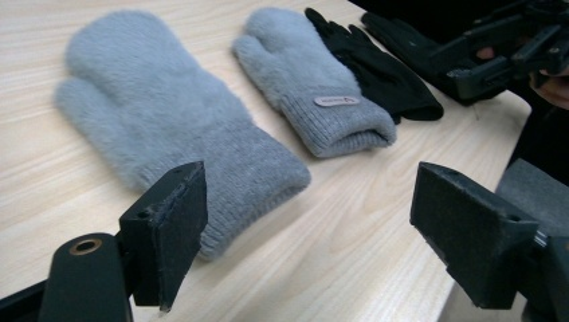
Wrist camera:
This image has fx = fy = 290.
How far into the scene is the surface at 212,71, counting from the camera (mm)? roughly 268 mm
what is distance of the surface at 89,85 to the camera
(Unit: mm) roughly 192 mm
Tell me how far into the scene the surface at 440,226 sits, measured from the camera. (Unit: mm) roughly 85 mm
Which is farther from the spot the photo was taken from, the surface at 334,86 or the surface at 69,133? the surface at 334,86
What depth does the camera see the surface at 128,128 at (mm)? roughly 173 mm
